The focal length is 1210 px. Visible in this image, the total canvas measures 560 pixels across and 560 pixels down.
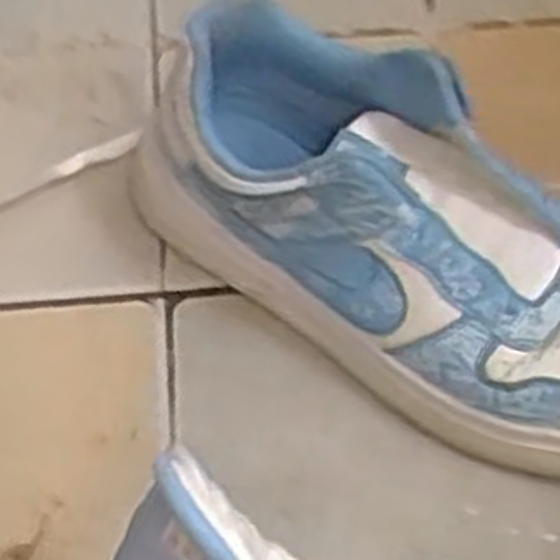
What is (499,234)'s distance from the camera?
51.8 cm

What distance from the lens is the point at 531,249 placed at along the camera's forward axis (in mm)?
512

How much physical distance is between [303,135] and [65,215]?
0.124 m

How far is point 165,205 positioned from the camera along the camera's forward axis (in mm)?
565

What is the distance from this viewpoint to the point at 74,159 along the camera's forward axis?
1.970ft

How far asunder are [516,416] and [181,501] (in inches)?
7.53

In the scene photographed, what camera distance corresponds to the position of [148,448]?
533 mm

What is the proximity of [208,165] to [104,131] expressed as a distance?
0.133 metres

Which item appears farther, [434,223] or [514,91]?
[514,91]

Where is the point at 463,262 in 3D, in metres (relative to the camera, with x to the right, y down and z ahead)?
(0.075, -0.007, 0.491)

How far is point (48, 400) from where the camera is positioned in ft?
1.783

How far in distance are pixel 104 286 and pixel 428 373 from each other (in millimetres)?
163

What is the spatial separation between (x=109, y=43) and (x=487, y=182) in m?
0.238

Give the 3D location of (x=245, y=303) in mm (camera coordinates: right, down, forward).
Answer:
(-16, 11, 566)

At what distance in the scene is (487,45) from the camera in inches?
26.04

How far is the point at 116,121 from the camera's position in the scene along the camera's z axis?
2.059 feet

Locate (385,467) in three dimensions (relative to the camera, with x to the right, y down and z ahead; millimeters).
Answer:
(46, 82, 523)

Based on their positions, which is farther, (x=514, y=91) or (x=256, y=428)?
(x=514, y=91)

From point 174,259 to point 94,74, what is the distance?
5.04 inches

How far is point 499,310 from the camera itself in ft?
1.625
